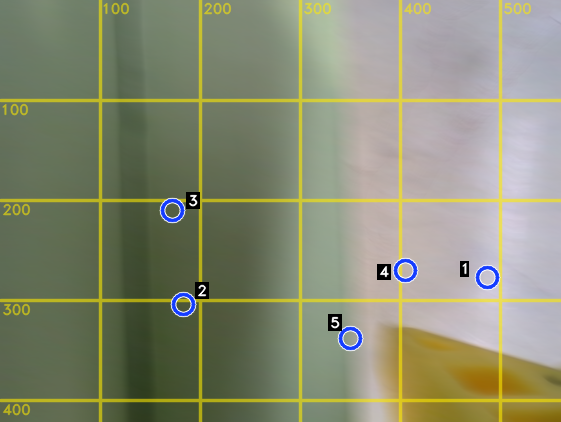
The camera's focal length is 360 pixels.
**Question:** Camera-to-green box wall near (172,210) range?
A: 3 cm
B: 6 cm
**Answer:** B: 6 cm

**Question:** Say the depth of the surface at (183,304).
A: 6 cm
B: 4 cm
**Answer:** A: 6 cm

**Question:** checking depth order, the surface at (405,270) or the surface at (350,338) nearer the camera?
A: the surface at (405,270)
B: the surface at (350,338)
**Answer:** B: the surface at (350,338)

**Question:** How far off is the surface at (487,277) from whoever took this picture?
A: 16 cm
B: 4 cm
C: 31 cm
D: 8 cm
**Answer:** A: 16 cm

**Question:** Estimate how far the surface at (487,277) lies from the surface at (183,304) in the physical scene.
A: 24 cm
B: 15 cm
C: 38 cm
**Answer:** B: 15 cm

